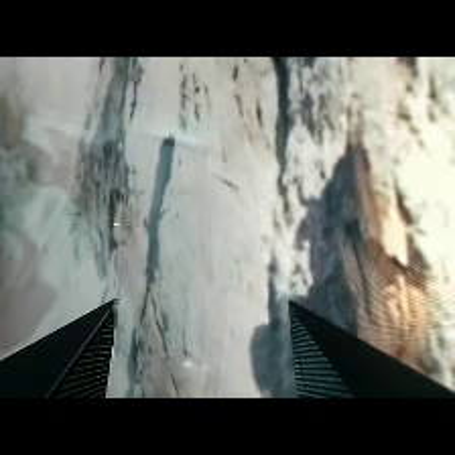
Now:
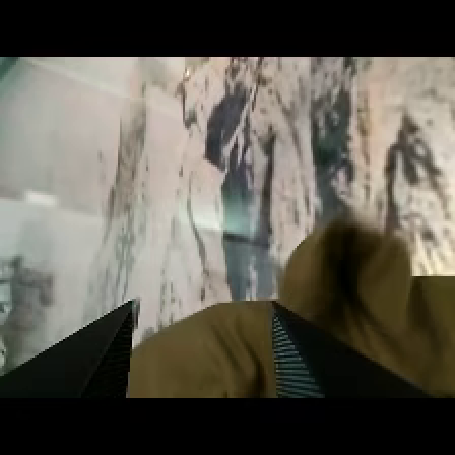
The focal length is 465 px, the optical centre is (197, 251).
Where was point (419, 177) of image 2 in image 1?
out of view
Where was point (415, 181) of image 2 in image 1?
out of view
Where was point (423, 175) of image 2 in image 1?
out of view
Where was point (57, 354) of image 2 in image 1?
on the gripper
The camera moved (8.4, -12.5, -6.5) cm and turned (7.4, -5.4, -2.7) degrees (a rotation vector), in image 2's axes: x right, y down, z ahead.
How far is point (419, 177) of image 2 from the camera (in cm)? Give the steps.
Match in image 1: out of view, so can't triangulate
Depth ≈ 26.3 cm
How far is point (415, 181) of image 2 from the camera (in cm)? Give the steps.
Match in image 1: out of view, so can't triangulate
Depth ≈ 26.4 cm
